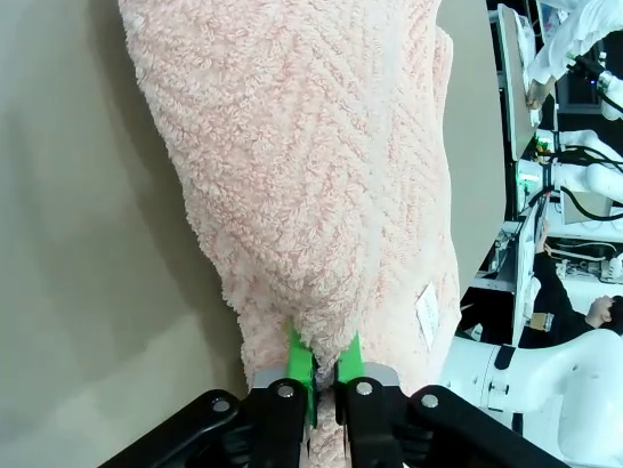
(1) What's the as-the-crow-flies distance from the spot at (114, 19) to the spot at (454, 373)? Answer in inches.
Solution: 26.0 in
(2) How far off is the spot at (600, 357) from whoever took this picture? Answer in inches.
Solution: 20.5 in
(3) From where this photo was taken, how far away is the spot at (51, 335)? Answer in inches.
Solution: 4.6 in
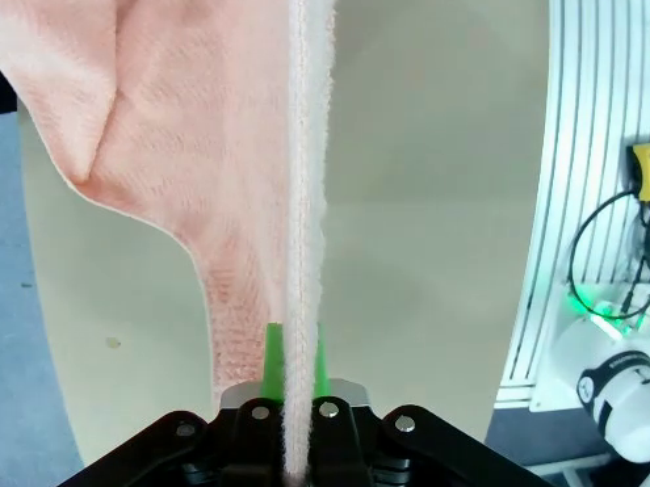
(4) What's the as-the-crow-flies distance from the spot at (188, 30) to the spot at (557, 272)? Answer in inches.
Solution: 23.9 in
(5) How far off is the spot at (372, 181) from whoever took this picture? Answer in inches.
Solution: 19.3 in
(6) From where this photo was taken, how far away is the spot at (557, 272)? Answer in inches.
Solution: 26.6 in
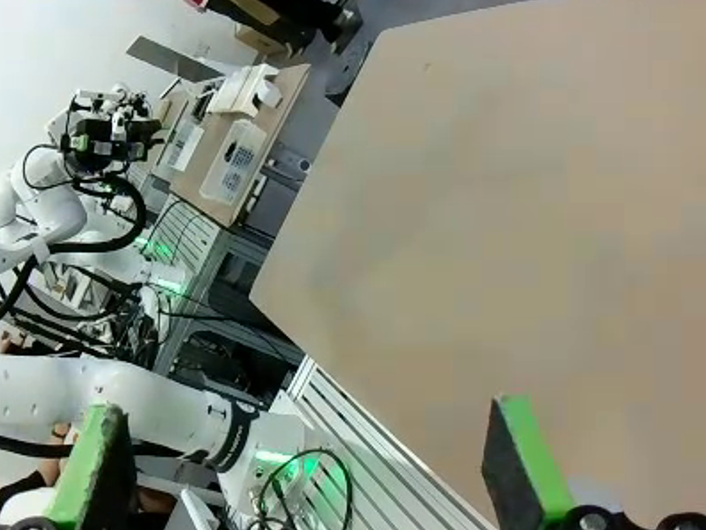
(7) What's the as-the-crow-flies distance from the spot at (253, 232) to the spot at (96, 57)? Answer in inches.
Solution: 91.9 in
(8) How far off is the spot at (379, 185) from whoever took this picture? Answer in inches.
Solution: 38.9 in
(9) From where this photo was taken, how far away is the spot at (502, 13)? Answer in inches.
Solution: 35.0 in
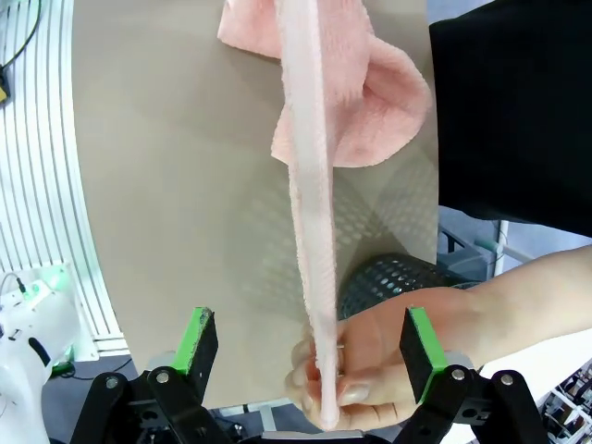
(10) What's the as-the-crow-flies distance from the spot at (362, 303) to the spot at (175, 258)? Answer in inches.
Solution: 11.7 in
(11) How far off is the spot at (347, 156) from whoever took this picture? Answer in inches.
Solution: 20.4 in
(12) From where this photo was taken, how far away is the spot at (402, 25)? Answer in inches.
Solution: 19.0 in
